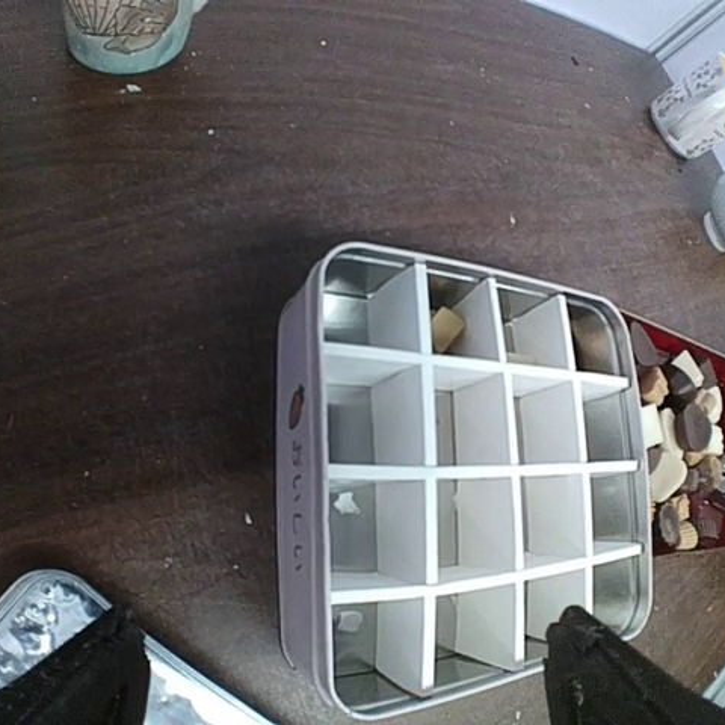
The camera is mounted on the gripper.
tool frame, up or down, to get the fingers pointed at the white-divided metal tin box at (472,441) Down.
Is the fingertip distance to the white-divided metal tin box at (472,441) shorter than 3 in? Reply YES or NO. NO.
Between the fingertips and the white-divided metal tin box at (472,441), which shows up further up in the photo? The white-divided metal tin box at (472,441).
